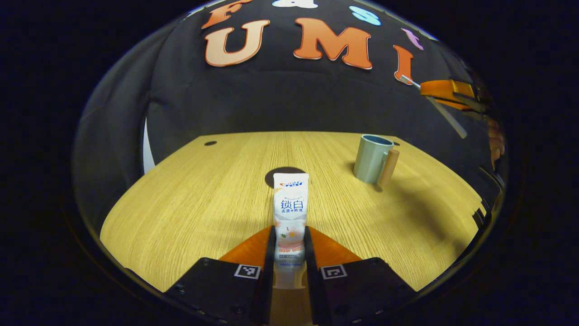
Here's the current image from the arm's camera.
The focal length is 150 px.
the spot at pixel column 181, row 191 observed depth (centimeters): 26.5
the grey-green cup @ column 372, row 159 camera distance (centimeters): 26.9
farther object (the toothpaste tube @ column 291, row 203 | the wooden desktop @ column 180, row 195): wooden desktop
more remote of the spot at pixel column 291, row 232 and the spot at pixel column 367, row 115: spot at pixel column 367, row 115
the wooden desktop @ column 180, row 195 → the spot at pixel column 240, row 228 length (centimeters): 18.1
far object the spot at pixel column 330, row 173 vs the spot at pixel column 213, row 119: spot at pixel column 213, row 119
range the grey-green cup @ column 372, row 159 to the spot at pixel column 330, row 173 (centimeters): 10.9
lens-to-spot at pixel column 240, row 228 distance (centimeters): 19.4
